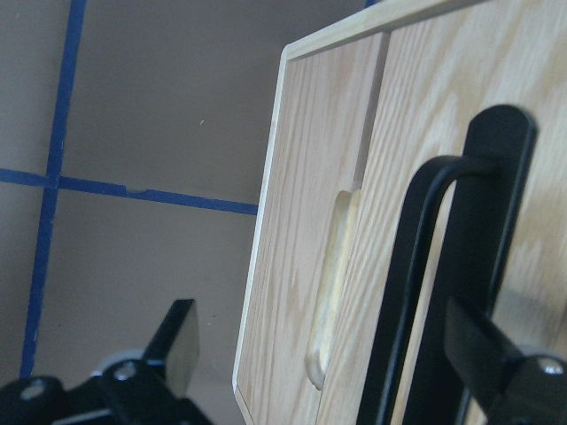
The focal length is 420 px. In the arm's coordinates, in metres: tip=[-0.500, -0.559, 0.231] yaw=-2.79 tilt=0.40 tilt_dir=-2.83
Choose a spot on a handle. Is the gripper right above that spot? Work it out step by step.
Handle: pixel (416, 293)
Going straight down, the gripper lands at: (206, 202)
Error right in the image ≈ 0.026 m
Error up in the image ≈ 0.013 m (measured in the arm's xy plane; from this camera angle, the point appears below the landing spot)
Image right, in the arm's axes = (cos(yaw), sin(yaw)) = (cos(-2.79), sin(-2.79)) = (-0.939, -0.344)
Image up, in the arm's axes = (-sin(yaw), cos(yaw)) = (0.344, -0.939)
Move = error right × image right + error up × image up = 0.026 × (-0.939, -0.344) + 0.013 × (0.344, -0.939) = (-0.020, -0.021) m
Target = tip + move = (-0.500, -0.559) + (-0.020, -0.021) = (-0.520, -0.580) m
Distance to move = √((-0.020)² + (-0.021)²) = 0.029 m
Lined up (within 0.02 m)? 0.029 ≥ 0.02, so no
